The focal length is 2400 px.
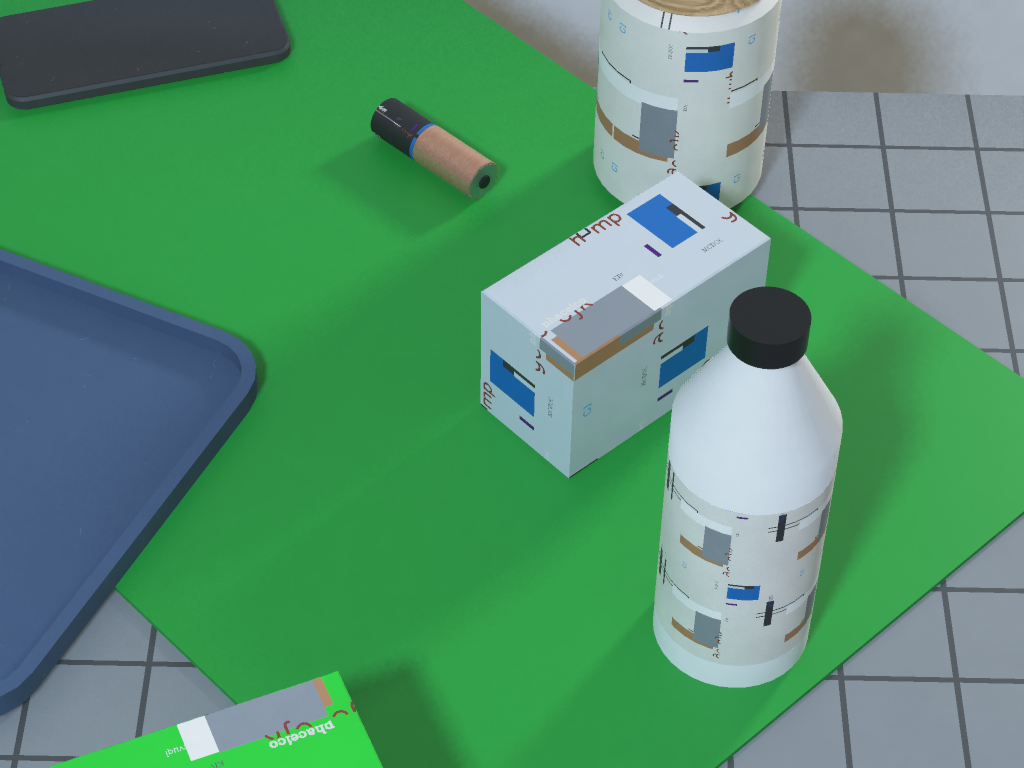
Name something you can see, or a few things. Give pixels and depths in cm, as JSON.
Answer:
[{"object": "battery", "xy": [434, 148], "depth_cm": 118.8}, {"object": "bottle", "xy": [747, 499], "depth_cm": 90.2}]

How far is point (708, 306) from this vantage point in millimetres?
1063

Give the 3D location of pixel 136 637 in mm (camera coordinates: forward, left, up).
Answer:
(1005, 157, -106)

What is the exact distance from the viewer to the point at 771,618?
957mm

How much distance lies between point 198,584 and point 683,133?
316mm

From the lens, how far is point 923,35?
1.664m

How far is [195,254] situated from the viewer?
1161 millimetres

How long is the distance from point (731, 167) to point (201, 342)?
268mm

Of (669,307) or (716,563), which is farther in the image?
(669,307)

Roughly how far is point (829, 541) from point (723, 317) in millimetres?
113

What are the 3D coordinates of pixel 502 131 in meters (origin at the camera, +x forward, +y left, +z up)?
(1.226, 0.005, 0.129)

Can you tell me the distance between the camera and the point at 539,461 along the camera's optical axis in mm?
1072

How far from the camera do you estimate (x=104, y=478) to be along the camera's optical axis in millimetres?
1058

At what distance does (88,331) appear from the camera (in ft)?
3.674

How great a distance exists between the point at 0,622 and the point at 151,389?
0.143 metres

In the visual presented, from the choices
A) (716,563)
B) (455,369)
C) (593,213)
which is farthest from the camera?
(593,213)

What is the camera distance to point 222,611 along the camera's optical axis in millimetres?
1012

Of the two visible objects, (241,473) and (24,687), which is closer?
(24,687)
